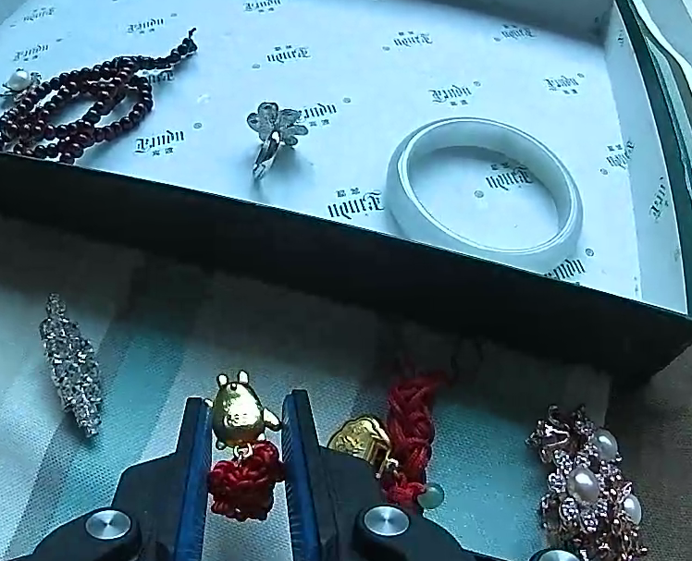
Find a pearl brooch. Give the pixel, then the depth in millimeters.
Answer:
(594, 493), 121 millimeters

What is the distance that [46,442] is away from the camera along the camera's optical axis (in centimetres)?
13.5

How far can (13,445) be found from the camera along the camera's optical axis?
0.133 m

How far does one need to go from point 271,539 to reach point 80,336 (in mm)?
79

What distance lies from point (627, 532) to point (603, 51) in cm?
23.5

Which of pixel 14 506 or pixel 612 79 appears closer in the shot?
pixel 14 506

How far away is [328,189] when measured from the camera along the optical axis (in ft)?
0.625

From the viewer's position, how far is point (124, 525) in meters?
0.073

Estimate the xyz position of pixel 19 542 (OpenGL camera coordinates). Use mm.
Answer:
(-83, -70, -119)

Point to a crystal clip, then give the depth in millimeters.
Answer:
[71,362], 142 millimeters

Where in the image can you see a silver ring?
(274, 131)

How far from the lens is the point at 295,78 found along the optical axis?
225 mm

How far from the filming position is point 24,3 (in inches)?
10.36

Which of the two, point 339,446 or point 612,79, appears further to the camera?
point 612,79

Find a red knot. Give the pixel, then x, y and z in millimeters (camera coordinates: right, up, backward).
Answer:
(245, 484), at (-20, -43, -111)

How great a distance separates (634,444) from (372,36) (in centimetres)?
20.2

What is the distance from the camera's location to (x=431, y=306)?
0.156m

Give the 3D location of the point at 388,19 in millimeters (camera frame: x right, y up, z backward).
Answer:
(24, 127, -256)

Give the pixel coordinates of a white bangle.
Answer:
(486, 190)

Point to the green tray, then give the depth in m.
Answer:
(242, 245), 0.155 m

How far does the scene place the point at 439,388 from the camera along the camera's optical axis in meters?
0.154

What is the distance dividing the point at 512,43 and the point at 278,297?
18.1cm

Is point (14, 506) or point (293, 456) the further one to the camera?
point (14, 506)
